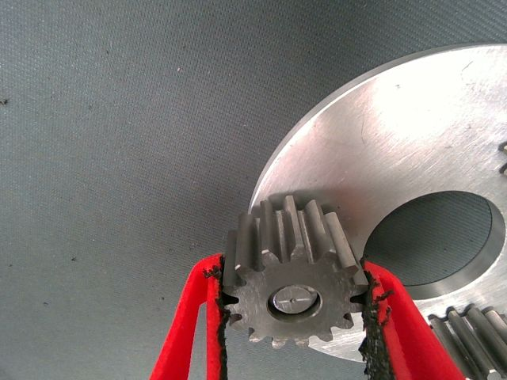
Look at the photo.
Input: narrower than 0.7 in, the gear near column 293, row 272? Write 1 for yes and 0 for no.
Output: 0
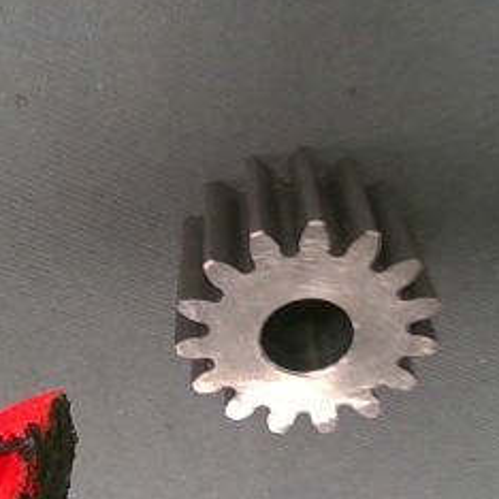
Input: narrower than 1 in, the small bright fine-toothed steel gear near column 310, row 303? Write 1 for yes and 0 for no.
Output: 0
